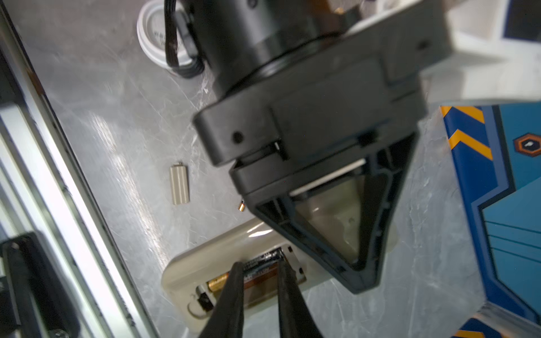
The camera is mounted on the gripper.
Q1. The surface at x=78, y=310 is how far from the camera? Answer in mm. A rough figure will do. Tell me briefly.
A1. The depth is 264 millimetres.

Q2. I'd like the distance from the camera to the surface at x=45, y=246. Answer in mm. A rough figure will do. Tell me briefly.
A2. Estimated at 254 millimetres.

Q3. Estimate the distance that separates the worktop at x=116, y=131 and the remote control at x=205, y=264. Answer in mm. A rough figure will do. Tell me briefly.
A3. Somewhere around 266 millimetres.

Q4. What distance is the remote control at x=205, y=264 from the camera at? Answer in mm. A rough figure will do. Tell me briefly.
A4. Approximately 101 millimetres.

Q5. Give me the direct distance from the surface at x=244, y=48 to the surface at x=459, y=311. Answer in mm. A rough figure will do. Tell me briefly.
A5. That's roughly 772 millimetres.

